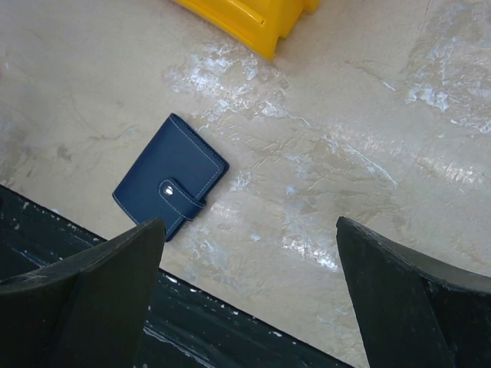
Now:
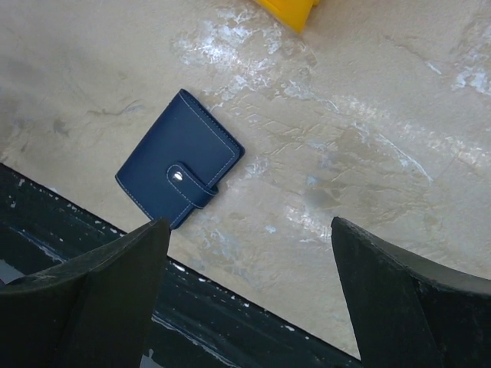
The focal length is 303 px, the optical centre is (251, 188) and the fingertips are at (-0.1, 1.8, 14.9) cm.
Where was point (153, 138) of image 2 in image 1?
[146, 157]
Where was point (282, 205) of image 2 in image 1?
[265, 214]
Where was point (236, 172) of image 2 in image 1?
[222, 186]
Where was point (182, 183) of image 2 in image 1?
[172, 197]
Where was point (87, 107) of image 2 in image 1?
[88, 134]
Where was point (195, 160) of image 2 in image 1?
[184, 175]
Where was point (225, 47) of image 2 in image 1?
[209, 76]
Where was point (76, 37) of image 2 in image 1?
[80, 73]
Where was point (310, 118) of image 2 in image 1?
[285, 134]
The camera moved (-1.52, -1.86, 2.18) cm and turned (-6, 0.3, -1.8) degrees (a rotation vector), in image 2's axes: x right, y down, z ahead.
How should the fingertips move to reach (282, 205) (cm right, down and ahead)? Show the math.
Match in image 1: (265, 214)
Lens distortion: small
Without the rotation = (265, 214) rotated by (6, -0.3, 1.8) degrees = (263, 183)
Parallax in y = 183 − 205 = -22 px
Pixels from centre = 183 − 188 = -5 px
Depth = (focal length × move down − pixels from centre × move ahead) ÷ parallax = (303 × (-1.86) − (-5) × 2.18) ÷ (-22) = (-563.58 − (-10.9)) ÷ (-22) = -552.68 ÷ (-22) = 25.1 cm
Right of the camera = (x − centre x) × depth ÷ focal length = (282 − 251) × 25.1 ÷ 303 = 2.6 cm
Down from the camera = (y − centre y) × depth ÷ focal length = (205 − 188) × 25.1 ÷ 303 = 1.4 cm
Offset = (right, down, depth) − fingertips = (2.6, 1.4, 25.1) − (-0.1, 1.8, 14.9) = (2.7, -0.4, 10.2) cm
Between the fingers? no
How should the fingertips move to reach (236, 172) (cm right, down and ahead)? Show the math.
Match in image 1: (222, 186)
Lens distortion: small
Without the rotation = (222, 186) rotated by (6, -0.3, 1.8) degrees = (221, 153)
Parallax in y = 153 − 172 = -19 px
Pixels from centre = 153 − 188 = -35 px
Depth = (focal length × move down − pixels from centre × move ahead) ÷ parallax = (303 × (-1.86) − (-35) × 2.18) ÷ (-19) = (-563.58 − (-76.3)) ÷ (-19) = -487.28 ÷ (-19) = 25.6 cm
Right of the camera = (x − centre x) × depth ÷ focal length = (236 − 251) × 25.6 ÷ 303 = -1.3 cm
Down from the camera = (y − centre y) × depth ÷ focal length = (172 − 188) × 25.6 ÷ 303 = -1.4 cm
Offset = (right, down, depth) − fingertips = (-1.3, -1.4, 25.6) − (-0.1, 1.8, 14.9) = (-1.2, -3.2, 10.7) cm
Between the fingers? no
